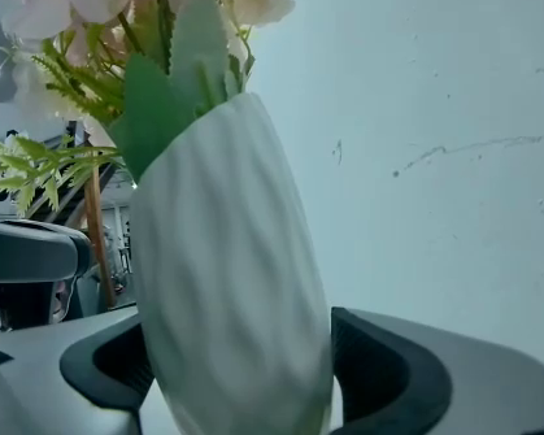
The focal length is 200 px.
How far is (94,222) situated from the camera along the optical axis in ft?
6.86

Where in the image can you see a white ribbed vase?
[233, 304]

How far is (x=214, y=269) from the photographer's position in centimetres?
5.5

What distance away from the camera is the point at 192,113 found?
0.07 metres

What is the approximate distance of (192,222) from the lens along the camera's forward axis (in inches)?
2.20

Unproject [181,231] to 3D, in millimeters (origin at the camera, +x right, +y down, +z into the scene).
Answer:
(-27, 4, 55)

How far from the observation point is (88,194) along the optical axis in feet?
6.72

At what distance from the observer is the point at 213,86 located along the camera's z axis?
65mm

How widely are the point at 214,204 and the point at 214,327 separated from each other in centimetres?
3.8

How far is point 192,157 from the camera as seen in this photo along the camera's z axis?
57 mm

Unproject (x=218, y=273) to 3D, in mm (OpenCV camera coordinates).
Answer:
(-15, 16, 55)

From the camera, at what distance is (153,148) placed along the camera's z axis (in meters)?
0.07
